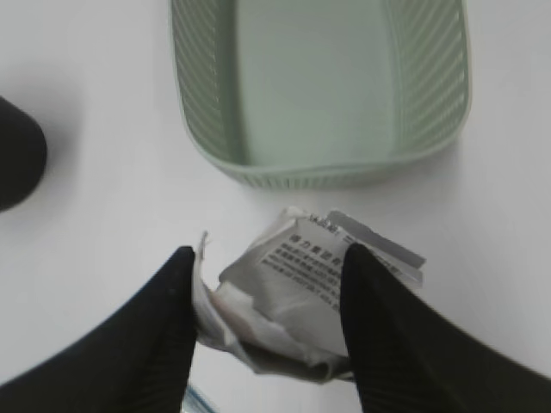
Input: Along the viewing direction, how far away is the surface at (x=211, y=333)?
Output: 118 mm.
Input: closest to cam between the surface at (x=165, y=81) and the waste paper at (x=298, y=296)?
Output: The waste paper at (x=298, y=296).
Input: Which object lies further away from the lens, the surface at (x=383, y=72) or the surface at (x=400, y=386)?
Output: The surface at (x=383, y=72).
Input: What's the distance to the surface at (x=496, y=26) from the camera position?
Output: 308 mm.
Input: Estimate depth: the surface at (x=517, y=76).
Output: 300 mm.
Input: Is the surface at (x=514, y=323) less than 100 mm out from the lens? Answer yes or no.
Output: No.
